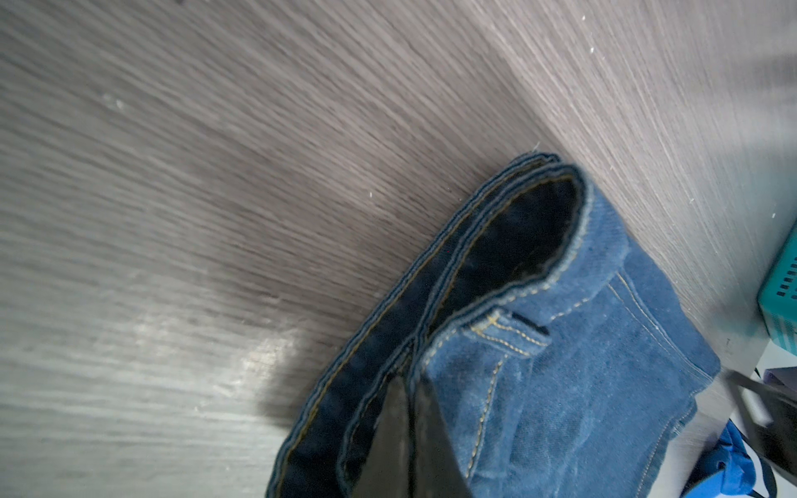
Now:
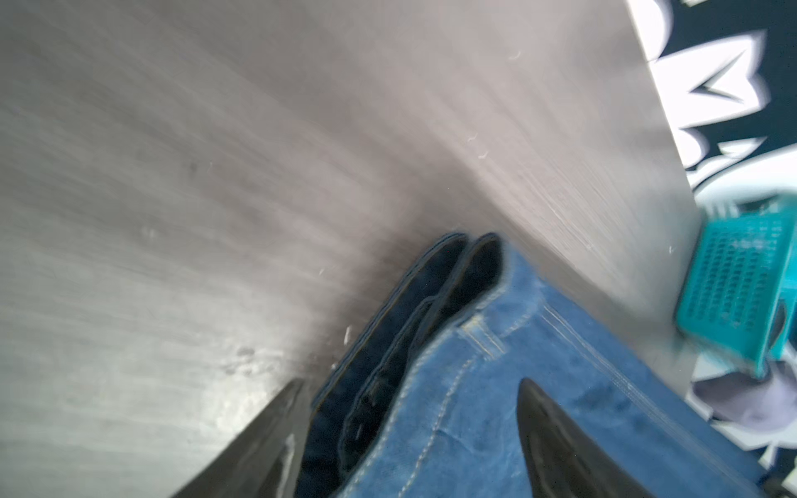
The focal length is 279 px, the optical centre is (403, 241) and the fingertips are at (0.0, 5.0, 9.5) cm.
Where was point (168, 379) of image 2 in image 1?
[166, 331]
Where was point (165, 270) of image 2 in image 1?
[144, 169]
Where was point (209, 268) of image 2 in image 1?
[212, 174]
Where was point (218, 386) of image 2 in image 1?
[234, 341]
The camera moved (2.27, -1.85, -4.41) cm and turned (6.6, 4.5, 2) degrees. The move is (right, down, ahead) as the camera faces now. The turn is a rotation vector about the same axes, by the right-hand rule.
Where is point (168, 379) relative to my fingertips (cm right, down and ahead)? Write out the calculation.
Match in image 1: (166, 331)
Lens distortion: small
Corrected for the turn = (166, 331) rotated by (-6.6, -4.5, -2) degrees = (116, 387)
Parallax in x = 116 − 168 = -52 px
Pixels from centre = 116 − 403 = -287 px
Depth = (focal length × move right − pixels from centre × move ahead) ÷ parallax = (279 × 2.27 − (-287) × (-4.41)) ÷ (-52) = (633.33 − 1265.67) ÷ (-52) = -632.34 ÷ (-52) = 12.2 cm
Right of the camera ≈ -10.3 cm
Down from the camera ≈ 5.7 cm
From the fingertips = (right, down, depth) − fingertips = (-10.3, 5.7, 12.2) − (0.0, 5.0, 9.5) = (-10.3, 0.7, 2.7) cm
Between the fingers? no
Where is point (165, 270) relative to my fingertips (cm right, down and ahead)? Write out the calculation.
Match in image 1: (144, 169)
Lens distortion: small
Corrected for the turn = (144, 169) rotated by (-6.6, -4.5, -2) degrees = (104, 208)
Parallax in y = 208 − 270 = -62 px
Pixels from centre = 208 − 241 = -33 px
Depth = (focal length × move down − pixels from centre × move ahead) ÷ parallax = (279 × (-1.85) − (-33) × (-4.41)) ÷ (-62) = (-516.15 − 145.53) ÷ (-62) = -661.68 ÷ (-62) = 10.7 cm
Right of the camera = (x − centre x) × depth ÷ focal length = (165 − 403) × 10.7 ÷ 279 = -9.1 cm
Down from the camera = (y − centre y) × depth ÷ focal length = (270 − 241) × 10.7 ÷ 279 = 1.1 cm
From the fingertips = (right, down, depth) − fingertips = (-9.1, 1.1, 10.7) − (0.0, 5.0, 9.5) = (-9.1, -3.9, 1.2) cm
Between the fingers? no
